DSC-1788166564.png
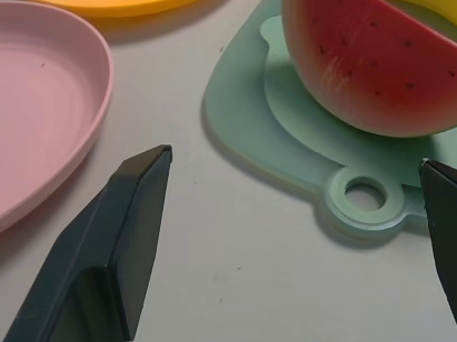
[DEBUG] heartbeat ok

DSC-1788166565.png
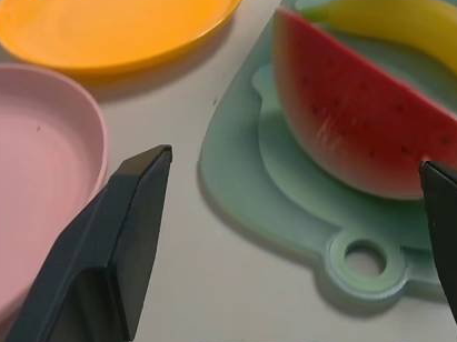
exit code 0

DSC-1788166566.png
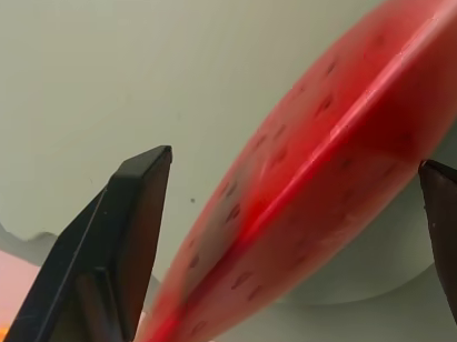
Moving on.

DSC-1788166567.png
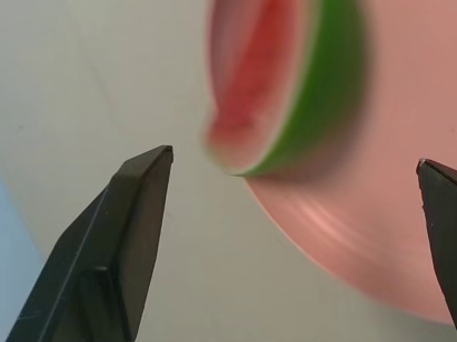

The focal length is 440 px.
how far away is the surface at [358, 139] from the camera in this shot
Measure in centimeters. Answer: 20.5
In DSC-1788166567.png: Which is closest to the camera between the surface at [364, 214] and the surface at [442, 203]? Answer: surface at [442, 203]
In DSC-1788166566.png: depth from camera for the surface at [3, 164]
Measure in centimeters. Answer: 25.5
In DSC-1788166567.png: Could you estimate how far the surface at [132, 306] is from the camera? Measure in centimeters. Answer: 9.7
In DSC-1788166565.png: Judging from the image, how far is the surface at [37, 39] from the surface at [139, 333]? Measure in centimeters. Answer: 25.6
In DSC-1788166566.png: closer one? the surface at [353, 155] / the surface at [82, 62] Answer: surface at [353, 155]
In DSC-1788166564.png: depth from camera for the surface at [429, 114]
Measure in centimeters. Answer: 19.0
